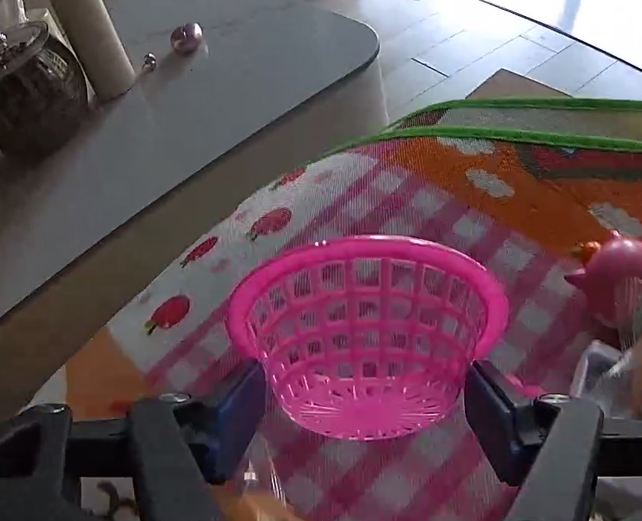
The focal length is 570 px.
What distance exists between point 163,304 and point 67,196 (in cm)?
36.3

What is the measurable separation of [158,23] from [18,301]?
1.800ft

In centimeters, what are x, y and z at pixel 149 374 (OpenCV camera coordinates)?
(-9.6, 6.4, 30.2)

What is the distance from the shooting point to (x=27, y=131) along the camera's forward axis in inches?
26.06

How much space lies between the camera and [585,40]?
4.334ft

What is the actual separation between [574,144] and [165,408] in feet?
1.08

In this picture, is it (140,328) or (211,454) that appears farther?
(140,328)

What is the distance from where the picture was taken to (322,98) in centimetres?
65.8

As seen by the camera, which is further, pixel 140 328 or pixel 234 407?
pixel 140 328

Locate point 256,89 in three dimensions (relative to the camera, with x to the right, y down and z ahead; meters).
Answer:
(-0.082, -0.212, 0.682)

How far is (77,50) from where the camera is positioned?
2.261 ft

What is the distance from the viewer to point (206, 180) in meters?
0.61

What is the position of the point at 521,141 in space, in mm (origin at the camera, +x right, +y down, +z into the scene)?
(131, -78, 350)

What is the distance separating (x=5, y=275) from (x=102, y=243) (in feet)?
0.42

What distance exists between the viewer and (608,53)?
1250mm

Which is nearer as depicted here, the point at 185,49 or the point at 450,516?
the point at 450,516

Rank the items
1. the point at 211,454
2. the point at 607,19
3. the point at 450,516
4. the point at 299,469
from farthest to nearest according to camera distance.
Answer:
the point at 607,19 > the point at 299,469 > the point at 450,516 > the point at 211,454

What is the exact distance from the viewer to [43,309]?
1.819 ft

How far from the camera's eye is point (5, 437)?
0.257 feet

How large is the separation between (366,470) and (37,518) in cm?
20.8

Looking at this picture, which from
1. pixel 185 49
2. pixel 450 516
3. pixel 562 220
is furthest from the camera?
pixel 185 49

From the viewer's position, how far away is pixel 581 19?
1.39 metres

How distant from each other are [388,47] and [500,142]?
1.18m
